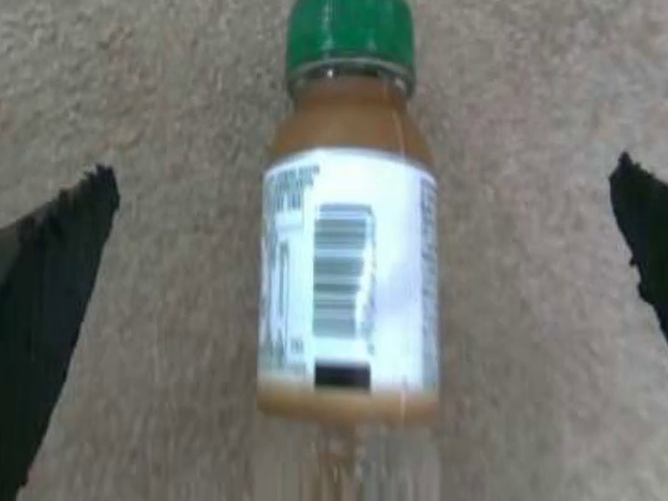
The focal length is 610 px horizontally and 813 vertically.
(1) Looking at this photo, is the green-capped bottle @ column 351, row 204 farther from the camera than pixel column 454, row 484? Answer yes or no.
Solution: no
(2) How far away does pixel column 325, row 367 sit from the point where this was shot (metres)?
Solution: roughly 0.152 m
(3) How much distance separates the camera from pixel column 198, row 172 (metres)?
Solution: roughly 0.199 m
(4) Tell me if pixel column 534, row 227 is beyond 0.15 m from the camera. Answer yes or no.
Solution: yes
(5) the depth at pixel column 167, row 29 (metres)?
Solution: roughly 0.201 m
